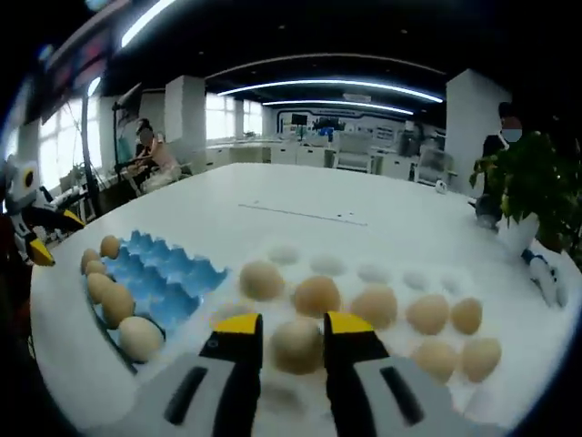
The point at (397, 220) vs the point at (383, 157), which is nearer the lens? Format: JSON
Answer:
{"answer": "point at (397, 220)"}
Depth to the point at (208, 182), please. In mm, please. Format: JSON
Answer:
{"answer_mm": 674}
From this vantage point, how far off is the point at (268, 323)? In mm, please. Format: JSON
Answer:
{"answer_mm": 136}
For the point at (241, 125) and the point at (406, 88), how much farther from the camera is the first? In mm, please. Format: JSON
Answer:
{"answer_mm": 2358}
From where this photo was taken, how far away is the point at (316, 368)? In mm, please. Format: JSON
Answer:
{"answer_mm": 101}
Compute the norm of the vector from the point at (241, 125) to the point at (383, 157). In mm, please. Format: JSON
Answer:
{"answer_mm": 5110}
